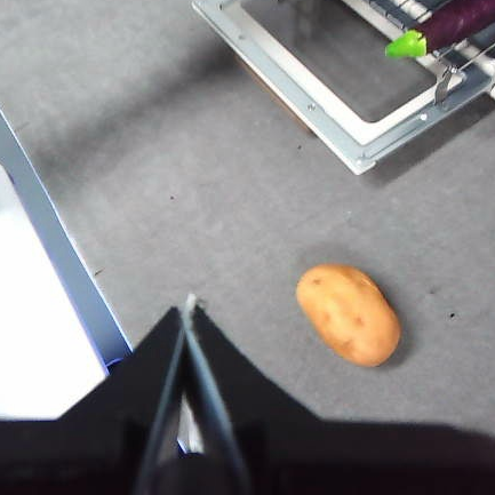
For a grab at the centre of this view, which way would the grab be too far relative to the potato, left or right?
left
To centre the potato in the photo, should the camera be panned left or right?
right
